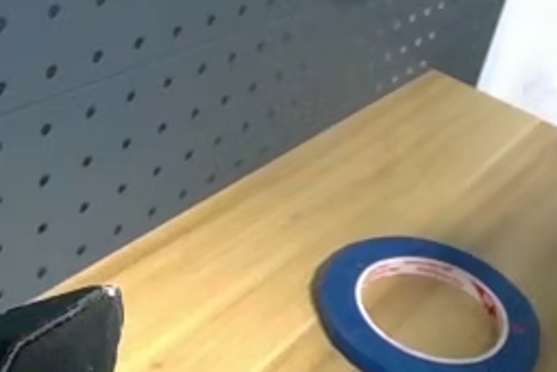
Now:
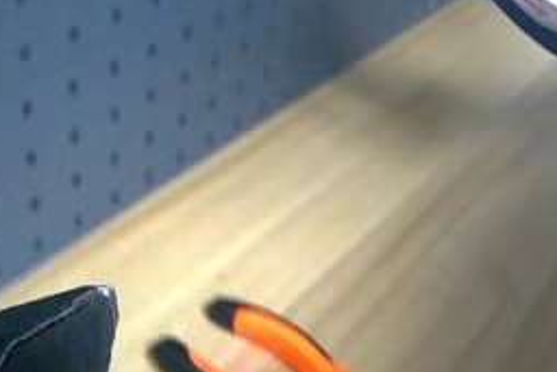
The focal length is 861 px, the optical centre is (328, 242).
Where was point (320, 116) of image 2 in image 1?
[272, 191]
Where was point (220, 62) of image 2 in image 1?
[167, 129]
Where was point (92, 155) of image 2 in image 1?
[17, 224]
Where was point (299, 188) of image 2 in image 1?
[247, 268]
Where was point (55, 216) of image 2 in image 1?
out of view
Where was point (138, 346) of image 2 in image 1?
out of view
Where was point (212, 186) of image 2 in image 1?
[151, 262]
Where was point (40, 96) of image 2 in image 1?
out of view
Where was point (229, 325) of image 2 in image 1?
out of view
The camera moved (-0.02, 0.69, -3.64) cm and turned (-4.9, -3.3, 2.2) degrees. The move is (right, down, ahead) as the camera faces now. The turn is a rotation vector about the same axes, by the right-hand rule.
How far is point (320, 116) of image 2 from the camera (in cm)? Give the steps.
In image 1: (272, 191)
Lens distortion: small
With the camera's turn undone = (272, 191) rotated by (4.9, 3.3, -2.2) degrees = (318, 118)
Parallax in x = 318 − 320 = -2 px, too small to triangulate
Estimated depth ≈ 53.1 cm
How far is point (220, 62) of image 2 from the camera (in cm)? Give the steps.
In image 1: (167, 129)
Lens distortion: small
With the camera's turn undone = (167, 129) rotated by (4.9, 3.3, -2.2) degrees = (210, 60)
Parallax in x = 210 − 220 = -10 px
Pixels from centre = 210 − 328 = -118 px
Depth = (focal length × move right − pixels from centre × move ahead) / parallax = (861 × (-0.02) − (-118) × (-3.64)) / (-10) = (-17.22 − 429.52) / (-10) = -446.74 / (-10) = 44.7 cm
